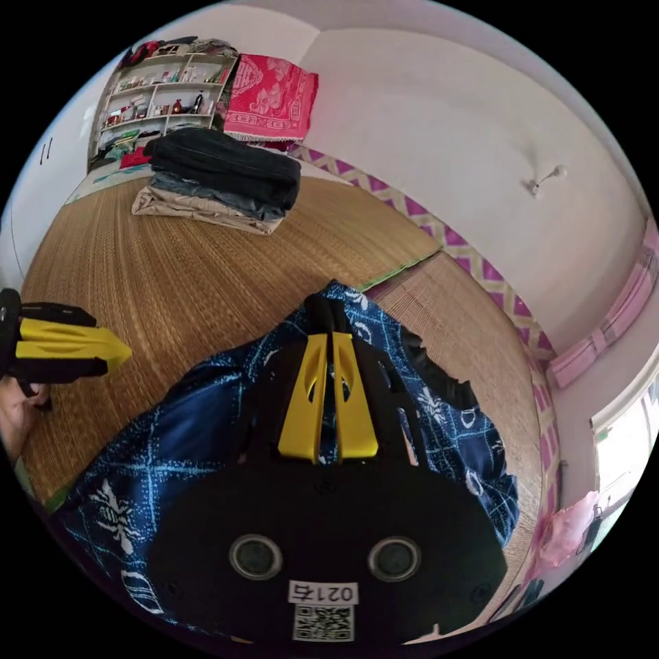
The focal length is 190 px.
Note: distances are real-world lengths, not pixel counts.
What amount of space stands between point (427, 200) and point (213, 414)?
1.889 metres

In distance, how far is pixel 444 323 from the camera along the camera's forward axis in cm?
55.8

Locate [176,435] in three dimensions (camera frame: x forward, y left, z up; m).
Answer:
(0.142, 0.156, -0.098)

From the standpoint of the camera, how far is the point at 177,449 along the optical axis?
5.37 inches

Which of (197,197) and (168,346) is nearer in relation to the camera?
(168,346)

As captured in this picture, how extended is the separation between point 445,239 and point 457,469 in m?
1.673

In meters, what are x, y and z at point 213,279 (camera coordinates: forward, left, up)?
(0.291, 0.205, 0.099)

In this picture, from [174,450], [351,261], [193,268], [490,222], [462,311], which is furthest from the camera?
[490,222]

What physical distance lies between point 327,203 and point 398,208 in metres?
1.047

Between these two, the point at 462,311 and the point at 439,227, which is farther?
the point at 439,227

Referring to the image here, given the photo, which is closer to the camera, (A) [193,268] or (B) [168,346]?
(B) [168,346]

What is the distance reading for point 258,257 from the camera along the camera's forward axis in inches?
14.54

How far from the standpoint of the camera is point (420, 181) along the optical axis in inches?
48.57

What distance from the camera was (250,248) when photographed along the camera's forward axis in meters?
0.373

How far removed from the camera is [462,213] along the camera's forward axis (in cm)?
116.2

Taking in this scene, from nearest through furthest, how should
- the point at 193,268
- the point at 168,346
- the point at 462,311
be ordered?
1. the point at 168,346
2. the point at 193,268
3. the point at 462,311

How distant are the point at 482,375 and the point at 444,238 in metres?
1.341

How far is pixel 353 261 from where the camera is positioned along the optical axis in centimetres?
51.5

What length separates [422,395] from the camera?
314 millimetres

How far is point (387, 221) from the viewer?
1012 mm

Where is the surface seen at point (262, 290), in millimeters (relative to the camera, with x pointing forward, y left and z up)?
(322, 123, 81)

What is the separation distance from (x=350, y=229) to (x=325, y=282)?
0.396 m
